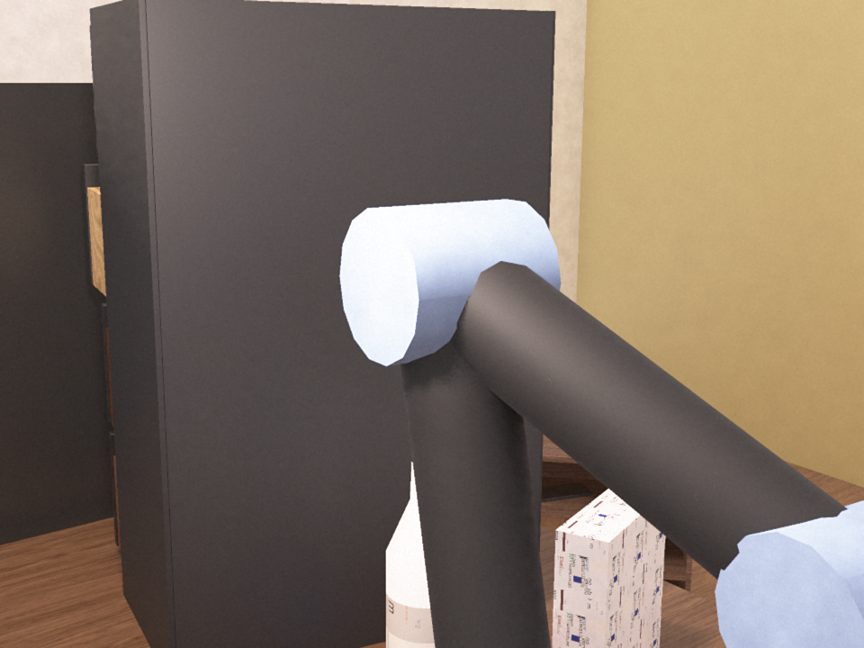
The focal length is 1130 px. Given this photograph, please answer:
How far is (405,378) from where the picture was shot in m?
0.790

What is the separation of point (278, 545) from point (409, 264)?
0.524 meters

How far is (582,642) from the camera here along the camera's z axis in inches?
42.34

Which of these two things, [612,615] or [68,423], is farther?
[68,423]

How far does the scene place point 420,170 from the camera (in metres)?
1.146

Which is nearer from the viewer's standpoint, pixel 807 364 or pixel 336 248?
pixel 336 248

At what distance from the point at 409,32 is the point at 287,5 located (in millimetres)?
129

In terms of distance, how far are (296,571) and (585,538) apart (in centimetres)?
31.5

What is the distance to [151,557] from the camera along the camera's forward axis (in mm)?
1173

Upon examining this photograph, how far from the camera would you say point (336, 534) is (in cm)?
118.6

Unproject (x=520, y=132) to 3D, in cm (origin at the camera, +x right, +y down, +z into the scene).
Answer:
(9.4, -20.2, 119.0)

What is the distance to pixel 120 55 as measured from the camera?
1.084 metres

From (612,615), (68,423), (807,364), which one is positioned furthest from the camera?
(807,364)

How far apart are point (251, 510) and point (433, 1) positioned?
384.8cm

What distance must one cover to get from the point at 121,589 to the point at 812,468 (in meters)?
3.628

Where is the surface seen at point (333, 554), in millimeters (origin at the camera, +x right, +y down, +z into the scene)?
(-104, 244, 1190)

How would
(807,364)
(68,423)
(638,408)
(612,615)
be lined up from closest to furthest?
(638,408) < (612,615) < (68,423) < (807,364)

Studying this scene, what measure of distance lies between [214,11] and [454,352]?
452mm

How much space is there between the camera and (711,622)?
4.232 ft

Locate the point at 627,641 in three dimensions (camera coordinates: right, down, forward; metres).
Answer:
(0.195, 0.316, 1.120)

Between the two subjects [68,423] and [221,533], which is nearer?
[221,533]

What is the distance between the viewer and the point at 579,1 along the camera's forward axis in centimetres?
512.2

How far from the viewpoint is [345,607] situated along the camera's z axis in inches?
47.60
